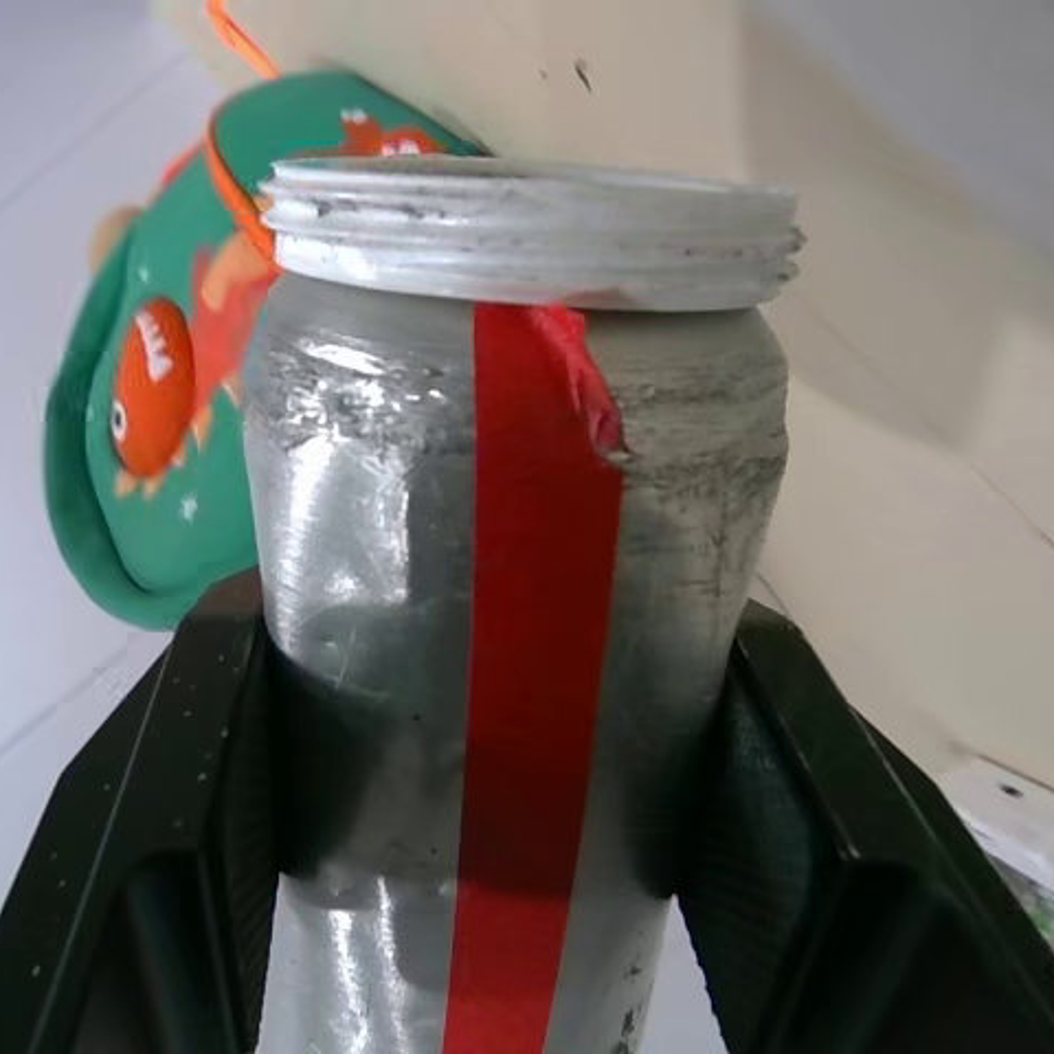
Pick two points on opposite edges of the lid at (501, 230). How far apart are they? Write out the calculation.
Real size ≈ 4.0 cm
Edges: (264, 213), (792, 252)
Apparent size = √((792 − 264)² + (252 − 213)²) = 529 px
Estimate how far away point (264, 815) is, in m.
0.077
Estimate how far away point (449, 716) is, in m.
0.067
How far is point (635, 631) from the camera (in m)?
0.065
